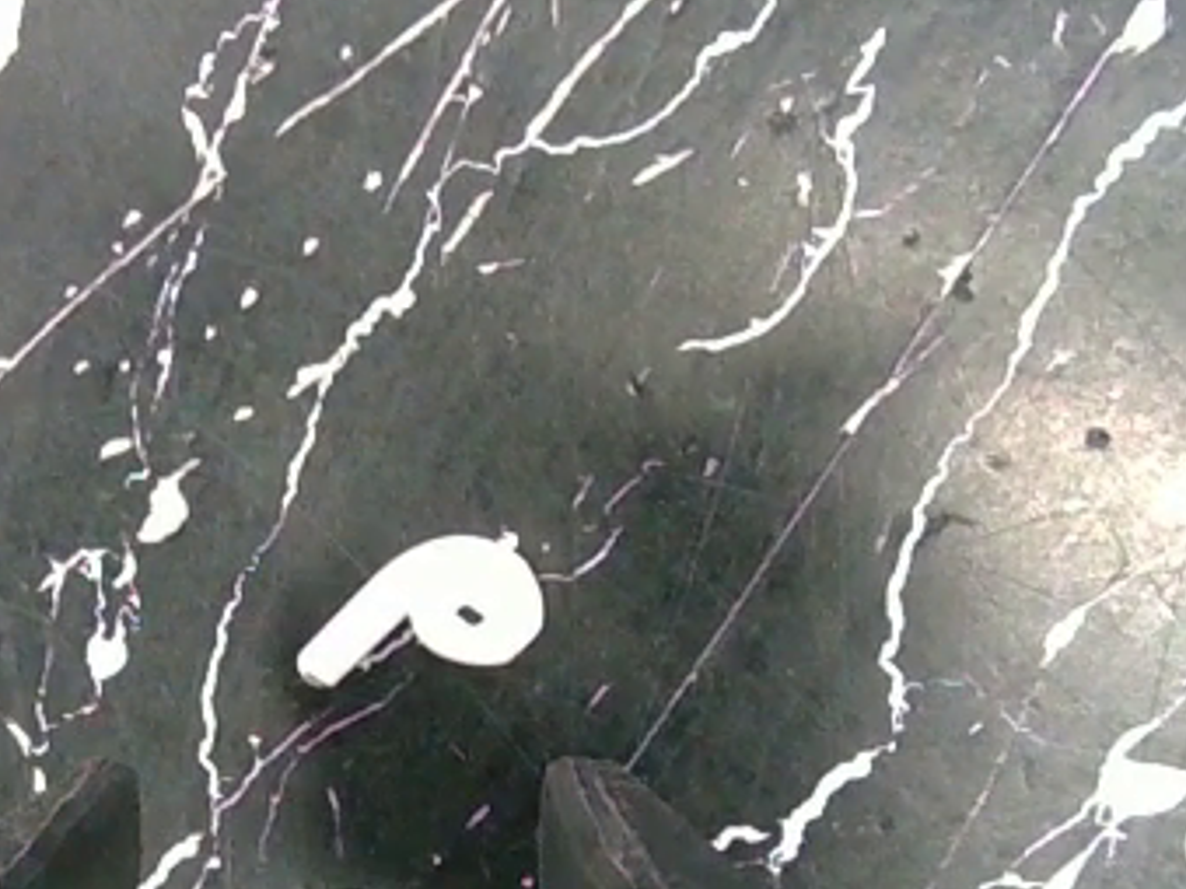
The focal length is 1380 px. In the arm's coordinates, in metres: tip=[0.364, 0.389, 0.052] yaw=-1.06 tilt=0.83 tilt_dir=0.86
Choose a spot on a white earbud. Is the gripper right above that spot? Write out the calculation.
White earbud: pixel (467, 596)
Where the gripper would land: (427, 732)
Error right in the picture ~ 0.007 m
Error up in the picture ~ 0.018 m
Picture right, in the arm's axes = (cos(yaw), sin(yaw)) = (cos(-1.06), sin(-1.06)) = (0.489, -0.872)
Picture up, in the arm's axes = (-sin(yaw), cos(yaw)) = (0.872, 0.489)
Move = error right * picture right + error up * picture up = 0.007 * (0.489, -0.872) + 0.018 * (0.872, 0.489) = (0.019, 0.003) m
Goal = tip + move = (0.364, 0.389) + (0.019, 0.003) = (0.383, 0.392) m
Distance to move = sqrt(0.019**2 + 0.003**2) = 0.019 m
Lined up (within 0.02 m)? 0.019 < 0.02, so yes
